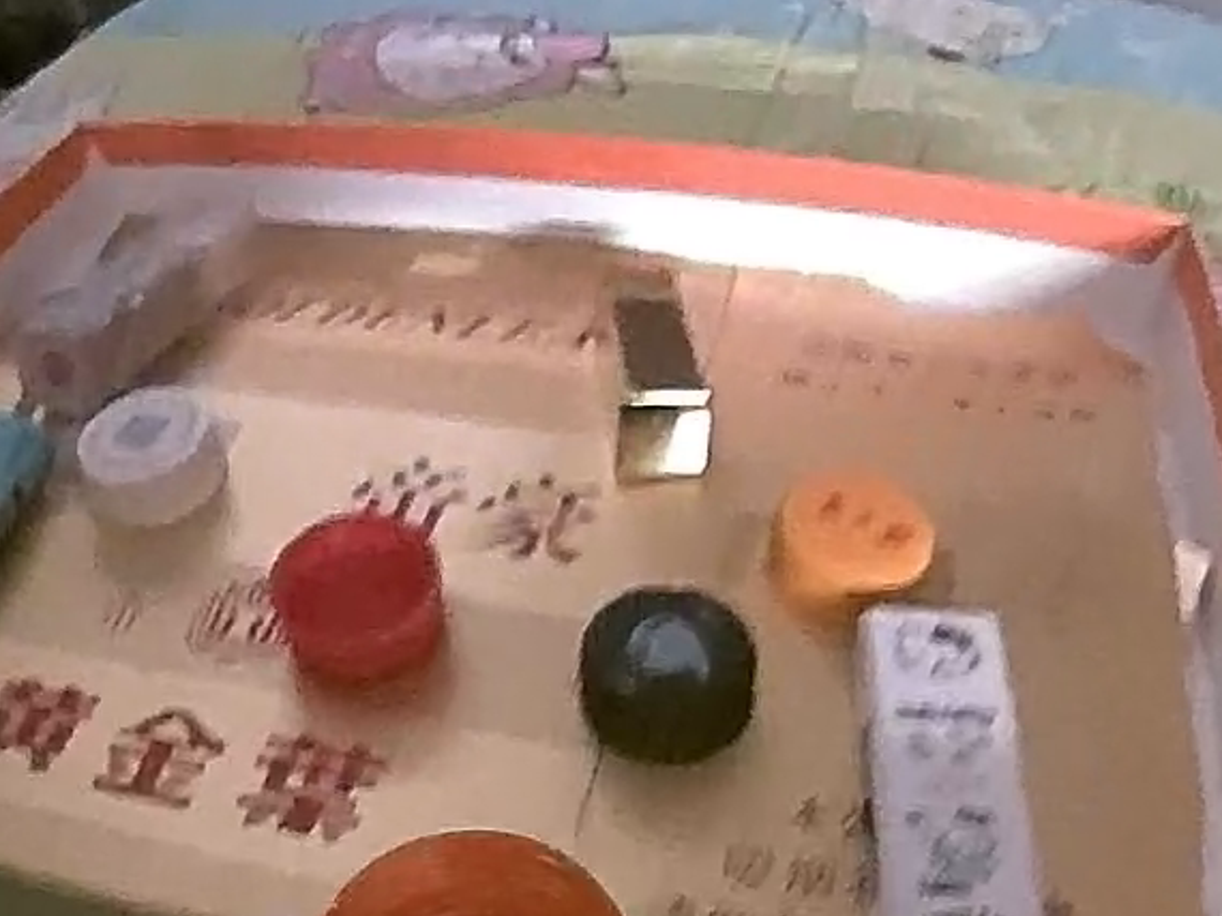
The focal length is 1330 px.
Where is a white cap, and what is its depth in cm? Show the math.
Pixel: (155, 462)
Endpoints: (79, 469), (224, 444)
Size in pixels = √((224 - 79)² + (469 - 444)²) = 147 px
True size ≈ 3.0 cm
Depth = focal length × true size / size in pixels = 1330 × 3.0 / 147 = 27.1 cm
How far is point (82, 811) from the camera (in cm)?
21.6
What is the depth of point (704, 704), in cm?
20.9
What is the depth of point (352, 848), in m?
0.207
